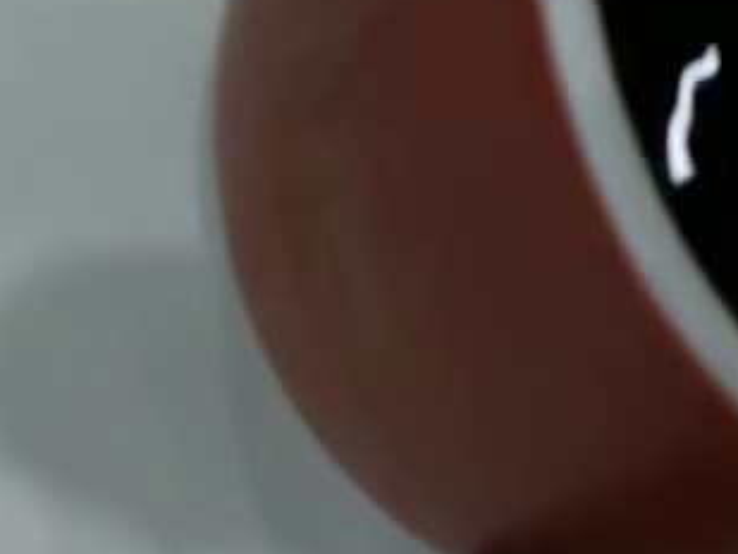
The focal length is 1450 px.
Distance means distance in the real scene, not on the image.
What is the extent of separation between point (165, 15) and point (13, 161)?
0.03m

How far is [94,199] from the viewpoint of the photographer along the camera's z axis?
165 mm

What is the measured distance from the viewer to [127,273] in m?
0.17

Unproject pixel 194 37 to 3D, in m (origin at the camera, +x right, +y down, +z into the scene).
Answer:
(-0.020, -0.028, 0.169)

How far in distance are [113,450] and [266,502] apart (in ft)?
0.06

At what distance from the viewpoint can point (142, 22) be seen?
0.17m

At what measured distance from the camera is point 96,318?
165 mm

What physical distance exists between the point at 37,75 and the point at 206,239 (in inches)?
1.07

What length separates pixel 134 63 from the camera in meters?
0.17

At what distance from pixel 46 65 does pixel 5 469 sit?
0.05m

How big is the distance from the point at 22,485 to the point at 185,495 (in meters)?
0.02

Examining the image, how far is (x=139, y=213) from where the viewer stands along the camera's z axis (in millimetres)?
166

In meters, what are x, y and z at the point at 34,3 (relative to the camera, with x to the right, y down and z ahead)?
(-0.038, -0.032, 0.165)

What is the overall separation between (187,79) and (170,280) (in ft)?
0.08

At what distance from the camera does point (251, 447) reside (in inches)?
6.61

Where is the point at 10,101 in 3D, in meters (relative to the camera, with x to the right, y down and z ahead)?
(-0.041, -0.020, 0.164)

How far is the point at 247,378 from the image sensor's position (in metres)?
0.17

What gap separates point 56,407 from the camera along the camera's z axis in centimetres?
16.3
